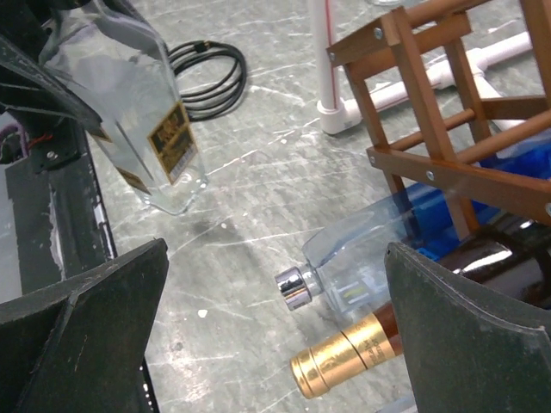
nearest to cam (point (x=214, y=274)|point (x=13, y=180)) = Point (x=214, y=274)
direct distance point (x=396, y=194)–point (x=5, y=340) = 33.1 centimeters
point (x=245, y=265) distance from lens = 42.7 centimeters
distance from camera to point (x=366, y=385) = 34.3 centimeters
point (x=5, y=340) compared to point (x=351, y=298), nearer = Point (x=5, y=340)
